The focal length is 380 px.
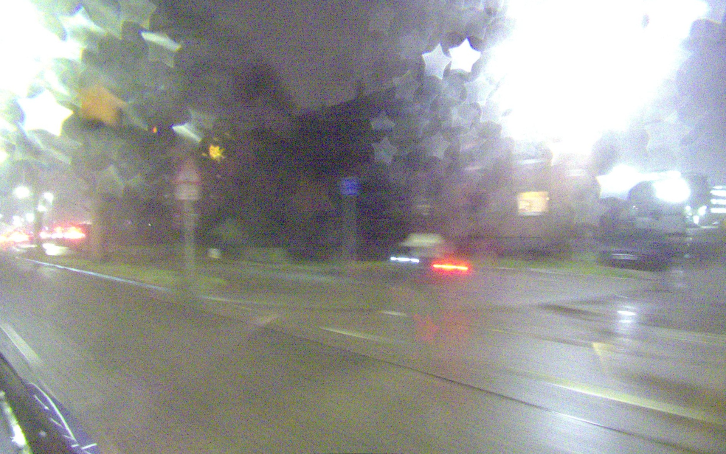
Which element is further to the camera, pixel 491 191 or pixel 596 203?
pixel 491 191

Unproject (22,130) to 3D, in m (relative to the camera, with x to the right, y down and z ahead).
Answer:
(-23.39, -6.46, 26.31)

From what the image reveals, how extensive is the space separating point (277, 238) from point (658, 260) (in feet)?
48.1

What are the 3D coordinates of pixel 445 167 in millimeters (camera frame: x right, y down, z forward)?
(5530, -3555, 23667)

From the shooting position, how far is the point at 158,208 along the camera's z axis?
1598 inches

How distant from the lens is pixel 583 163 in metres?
18.7

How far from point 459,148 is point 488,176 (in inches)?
101

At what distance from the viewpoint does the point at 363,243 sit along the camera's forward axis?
15.3 m

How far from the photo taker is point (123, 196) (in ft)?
131

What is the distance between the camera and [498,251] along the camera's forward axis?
16.0 metres

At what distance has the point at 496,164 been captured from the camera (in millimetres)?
21562

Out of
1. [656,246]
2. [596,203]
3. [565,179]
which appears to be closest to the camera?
[656,246]

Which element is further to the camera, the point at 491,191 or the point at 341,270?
the point at 491,191

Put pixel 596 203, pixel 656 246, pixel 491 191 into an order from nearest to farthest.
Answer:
pixel 656 246, pixel 596 203, pixel 491 191

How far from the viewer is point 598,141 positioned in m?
19.6

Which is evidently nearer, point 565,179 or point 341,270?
point 341,270

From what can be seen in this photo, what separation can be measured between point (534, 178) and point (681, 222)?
5427 cm

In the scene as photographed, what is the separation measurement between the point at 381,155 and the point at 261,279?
655cm

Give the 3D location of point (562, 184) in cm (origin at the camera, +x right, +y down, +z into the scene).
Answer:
(1051, -208, 1935)

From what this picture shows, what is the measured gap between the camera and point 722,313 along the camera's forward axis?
6.61 meters

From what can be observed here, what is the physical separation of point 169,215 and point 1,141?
20900 millimetres

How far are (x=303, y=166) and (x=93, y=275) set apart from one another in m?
9.20

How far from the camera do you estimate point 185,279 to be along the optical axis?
1183 cm
